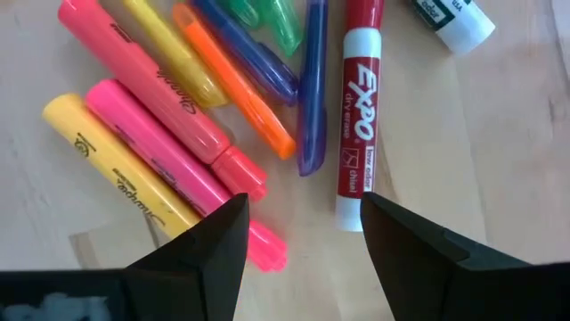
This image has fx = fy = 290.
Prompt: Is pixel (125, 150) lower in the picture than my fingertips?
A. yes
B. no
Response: B. no

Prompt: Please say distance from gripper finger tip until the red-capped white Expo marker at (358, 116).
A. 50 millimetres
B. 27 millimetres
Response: A. 50 millimetres

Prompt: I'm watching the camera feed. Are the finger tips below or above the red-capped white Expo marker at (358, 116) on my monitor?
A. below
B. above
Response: A. below

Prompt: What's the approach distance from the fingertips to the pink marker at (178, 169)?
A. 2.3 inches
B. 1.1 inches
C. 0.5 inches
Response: B. 1.1 inches

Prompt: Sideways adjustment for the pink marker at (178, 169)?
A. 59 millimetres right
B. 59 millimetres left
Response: B. 59 millimetres left

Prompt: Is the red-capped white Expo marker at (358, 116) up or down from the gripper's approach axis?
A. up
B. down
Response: A. up

